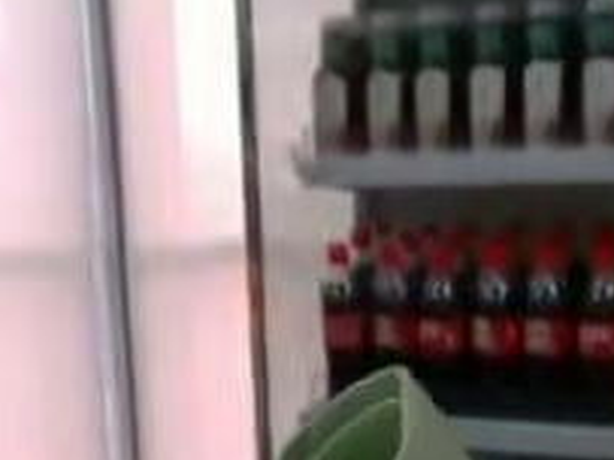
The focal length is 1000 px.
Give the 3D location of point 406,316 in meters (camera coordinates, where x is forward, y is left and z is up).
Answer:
(1.374, -0.138, -0.121)

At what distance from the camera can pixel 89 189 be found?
2.229 meters

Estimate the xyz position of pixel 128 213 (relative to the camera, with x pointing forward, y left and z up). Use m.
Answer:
(2.208, 0.389, 0.031)

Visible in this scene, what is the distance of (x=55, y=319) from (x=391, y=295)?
1.155 m

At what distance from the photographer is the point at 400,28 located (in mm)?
1393

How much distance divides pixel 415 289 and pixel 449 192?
33.3cm

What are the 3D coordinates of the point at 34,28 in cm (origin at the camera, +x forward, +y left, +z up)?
(223.8, 58.9, 42.6)

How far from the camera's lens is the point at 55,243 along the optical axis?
89.62 inches

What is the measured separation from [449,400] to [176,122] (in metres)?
1.023

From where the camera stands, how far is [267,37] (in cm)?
195.5

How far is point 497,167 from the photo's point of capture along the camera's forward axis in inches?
51.90

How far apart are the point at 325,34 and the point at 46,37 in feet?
3.316

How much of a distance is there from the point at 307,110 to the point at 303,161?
20.47 inches

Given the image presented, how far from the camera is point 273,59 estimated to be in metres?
1.958

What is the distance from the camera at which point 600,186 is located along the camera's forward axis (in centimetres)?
157.1

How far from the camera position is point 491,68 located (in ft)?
4.393

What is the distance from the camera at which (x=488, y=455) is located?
1541mm
